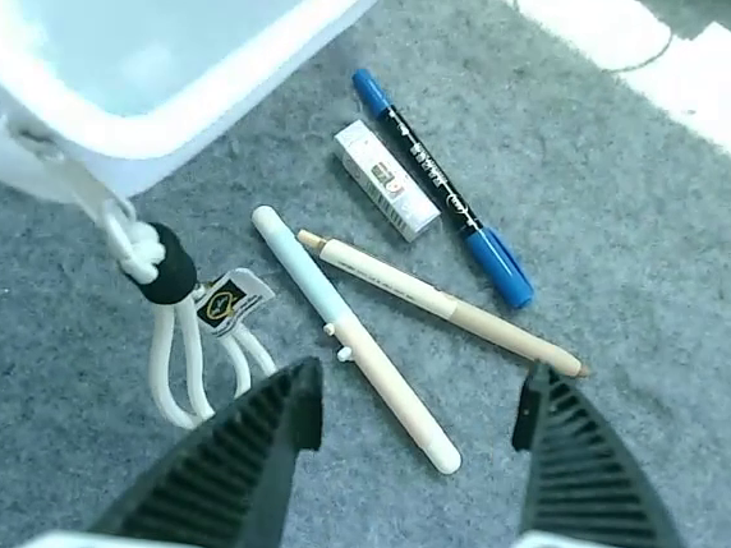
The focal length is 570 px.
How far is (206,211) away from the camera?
267 mm

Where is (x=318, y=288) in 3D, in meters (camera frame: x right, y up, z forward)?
(-0.021, -0.006, 0.255)

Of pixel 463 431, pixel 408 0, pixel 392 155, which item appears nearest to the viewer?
pixel 463 431

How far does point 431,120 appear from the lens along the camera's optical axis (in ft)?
0.96

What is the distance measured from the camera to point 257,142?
27.9 centimetres

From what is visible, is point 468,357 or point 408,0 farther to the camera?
point 408,0

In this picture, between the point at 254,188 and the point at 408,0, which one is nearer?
the point at 254,188

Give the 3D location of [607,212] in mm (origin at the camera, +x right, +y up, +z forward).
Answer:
(121, 31, 289)

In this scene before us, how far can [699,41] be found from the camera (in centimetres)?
32.3

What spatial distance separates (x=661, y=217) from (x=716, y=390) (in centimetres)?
8.7

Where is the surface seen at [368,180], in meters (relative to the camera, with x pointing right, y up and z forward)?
(0.001, 0.043, 0.266)

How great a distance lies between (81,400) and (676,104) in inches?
12.90

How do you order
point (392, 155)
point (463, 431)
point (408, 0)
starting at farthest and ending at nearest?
point (408, 0)
point (392, 155)
point (463, 431)

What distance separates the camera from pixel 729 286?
286 mm

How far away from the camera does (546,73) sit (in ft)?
1.01

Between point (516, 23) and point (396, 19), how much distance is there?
0.07 meters

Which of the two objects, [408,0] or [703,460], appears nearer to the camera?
[703,460]

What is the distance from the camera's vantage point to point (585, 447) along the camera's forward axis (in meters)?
0.10

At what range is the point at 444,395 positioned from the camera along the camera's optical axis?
0.26 metres

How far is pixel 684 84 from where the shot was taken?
12.39 inches

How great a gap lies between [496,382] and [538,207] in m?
0.09

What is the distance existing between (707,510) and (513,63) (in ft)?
0.77

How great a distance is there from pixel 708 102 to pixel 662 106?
2.8cm
